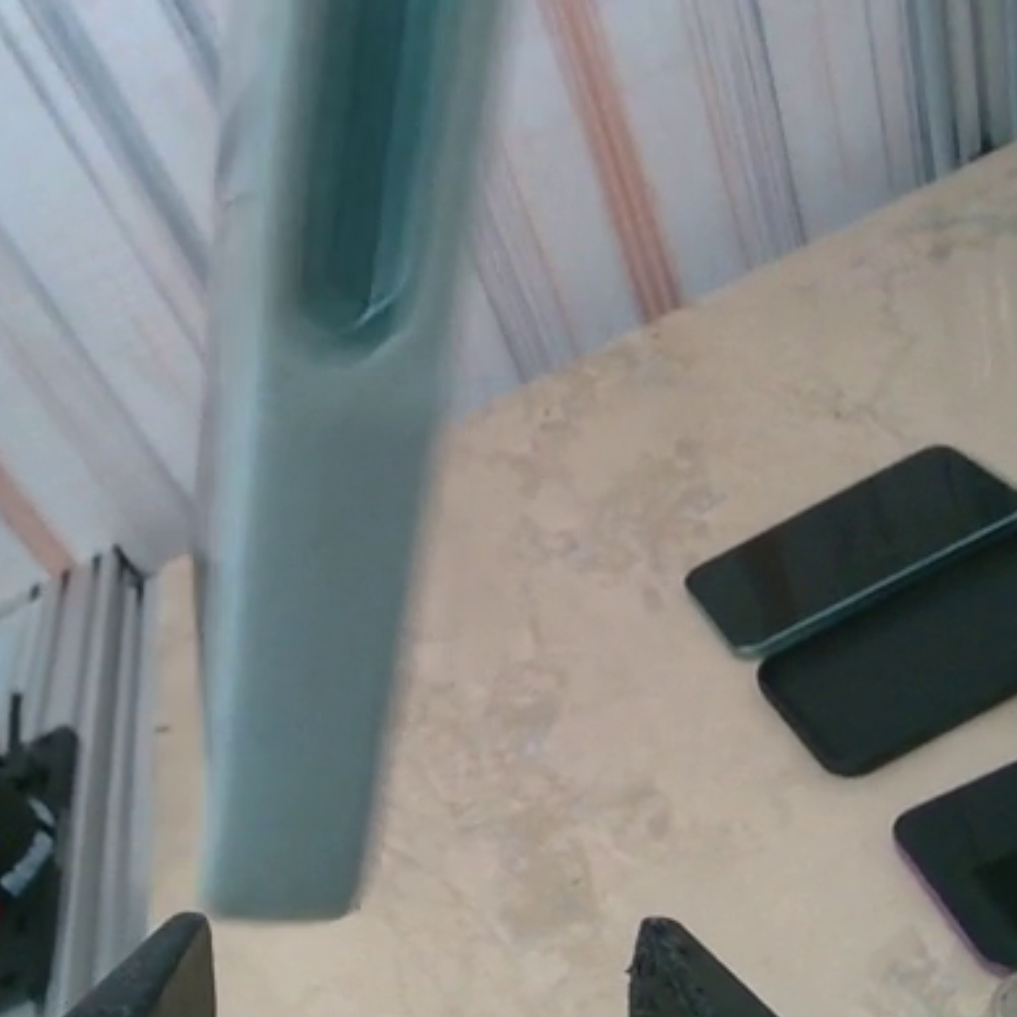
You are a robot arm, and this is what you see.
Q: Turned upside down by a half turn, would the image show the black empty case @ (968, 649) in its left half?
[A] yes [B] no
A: A
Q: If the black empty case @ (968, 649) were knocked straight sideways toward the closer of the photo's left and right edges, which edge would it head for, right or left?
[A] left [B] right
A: B
